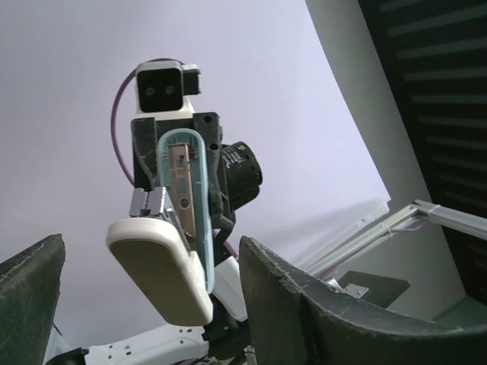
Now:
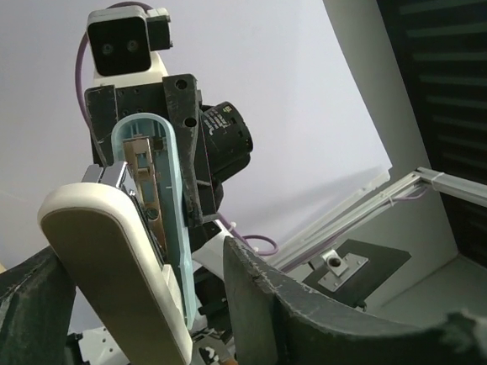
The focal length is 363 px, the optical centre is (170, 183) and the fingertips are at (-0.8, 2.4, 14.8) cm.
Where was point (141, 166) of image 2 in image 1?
[179, 165]
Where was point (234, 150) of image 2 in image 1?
[246, 182]
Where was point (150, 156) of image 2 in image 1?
[187, 157]
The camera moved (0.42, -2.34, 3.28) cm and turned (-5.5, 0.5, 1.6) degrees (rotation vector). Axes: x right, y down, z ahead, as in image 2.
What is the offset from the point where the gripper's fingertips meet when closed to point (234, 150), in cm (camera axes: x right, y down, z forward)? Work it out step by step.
Match in image 1: (246, 182)
Lens distortion: small
With the camera's turn undone = (246, 182) rotated by (5.5, -0.5, -1.6) degrees = (243, 145)
Parallax in x = 243 − 234 = 9 px, too small to triangulate
Estimated depth ≈ 35.5 cm
Right of the camera = (x − centre x) × depth ÷ focal length = (234 − 170) × 35.5 ÷ 363 = 6.3 cm
Down from the camera = (y − centre y) × depth ÷ focal length = (150 − 183) × 35.5 ÷ 363 = -3.2 cm
Offset = (right, down, depth) − fingertips = (6.3, -3.2, 35.5) − (-0.8, 2.4, 14.8) = (7.1, -5.6, 20.7) cm
Between the fingers? no
